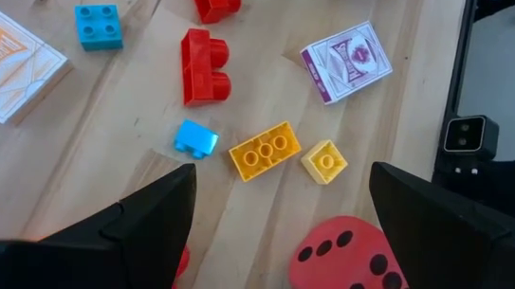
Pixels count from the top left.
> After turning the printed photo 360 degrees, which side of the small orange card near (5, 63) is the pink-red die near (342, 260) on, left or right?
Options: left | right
right
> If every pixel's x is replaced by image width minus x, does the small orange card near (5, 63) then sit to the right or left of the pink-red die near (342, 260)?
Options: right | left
right
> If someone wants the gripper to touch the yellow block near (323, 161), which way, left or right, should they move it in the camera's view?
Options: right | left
right
